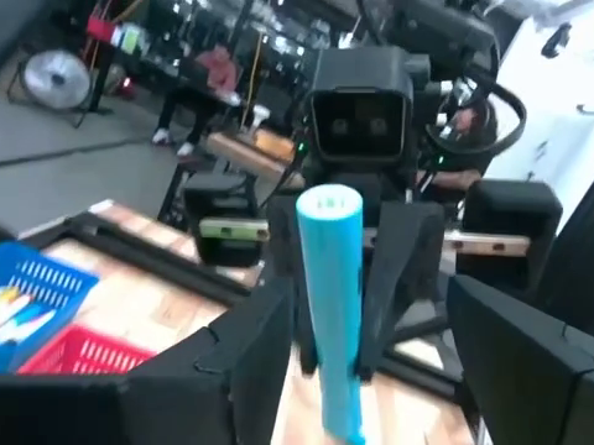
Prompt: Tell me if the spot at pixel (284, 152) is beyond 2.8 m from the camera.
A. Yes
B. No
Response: B

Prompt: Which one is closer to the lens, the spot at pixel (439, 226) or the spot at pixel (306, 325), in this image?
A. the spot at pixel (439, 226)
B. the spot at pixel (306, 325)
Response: B

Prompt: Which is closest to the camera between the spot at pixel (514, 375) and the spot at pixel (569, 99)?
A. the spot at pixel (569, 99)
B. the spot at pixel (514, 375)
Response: B

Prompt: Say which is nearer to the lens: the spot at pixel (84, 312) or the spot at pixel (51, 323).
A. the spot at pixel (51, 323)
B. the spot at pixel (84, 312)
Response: A

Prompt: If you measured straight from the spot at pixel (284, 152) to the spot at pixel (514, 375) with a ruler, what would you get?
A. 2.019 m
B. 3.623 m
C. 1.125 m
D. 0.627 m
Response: A

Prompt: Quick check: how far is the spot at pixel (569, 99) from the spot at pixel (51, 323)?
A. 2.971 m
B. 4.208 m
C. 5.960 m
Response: B

